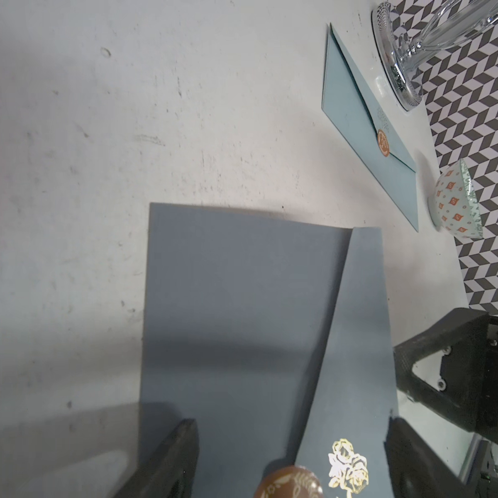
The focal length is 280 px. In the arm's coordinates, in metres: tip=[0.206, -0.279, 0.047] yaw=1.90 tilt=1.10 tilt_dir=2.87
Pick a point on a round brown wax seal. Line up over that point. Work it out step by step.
Round brown wax seal: pixel (286, 484)
Where the gripper would land: (231, 418)
Gap right in the picture: about 0.012 m
Gap up in the picture: about -0.020 m
Picture right, in the arm's axes = (cos(yaw), sin(yaw)) = (cos(1.90), sin(1.90)) = (-0.323, 0.946)
Picture up, in the arm's axes = (-sin(yaw), cos(yaw)) = (-0.946, -0.323)
Move = gap right * picture right + gap up * picture up = 0.012 * (-0.323, 0.946) + (-0.020) * (-0.946, -0.323) = (0.015, 0.018) m
Target = tip + move = (0.206, -0.279) + (0.015, 0.018) = (0.221, -0.261) m
Length of the move = sqrt(0.015^2 + 0.018^2) = 0.023 m
Already lined up (within 0.02 m)? 0.023 >= 0.02, so no
